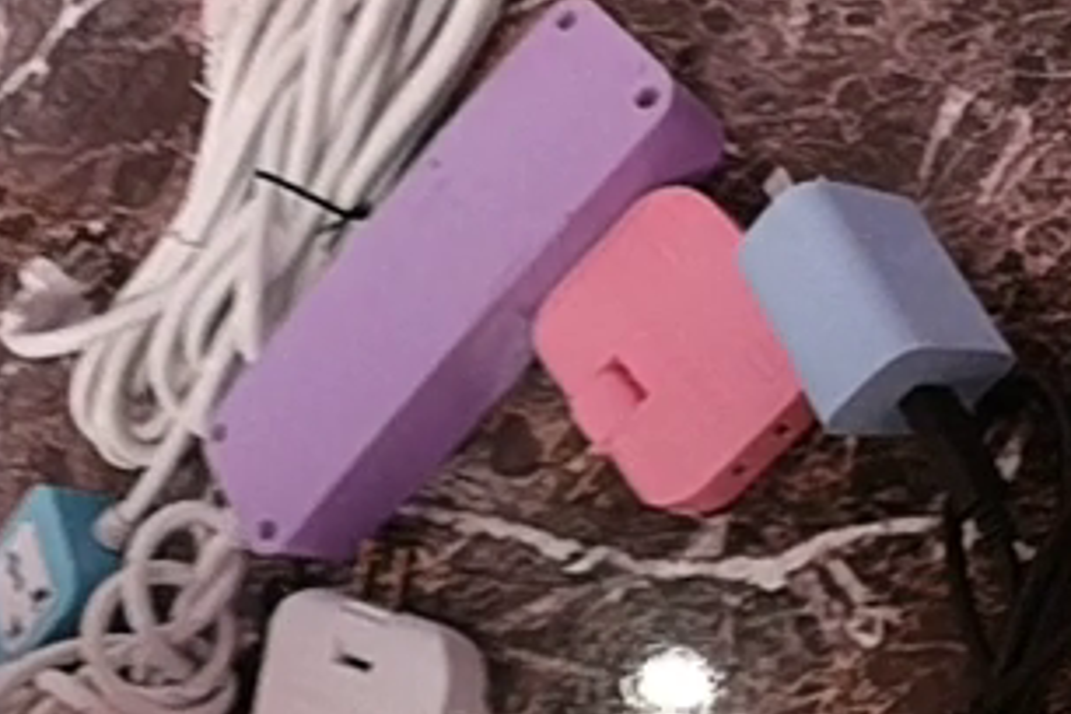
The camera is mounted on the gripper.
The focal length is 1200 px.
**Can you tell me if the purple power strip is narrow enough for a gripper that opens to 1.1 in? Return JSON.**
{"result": false}

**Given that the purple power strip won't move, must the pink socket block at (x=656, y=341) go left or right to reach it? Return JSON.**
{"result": "left"}

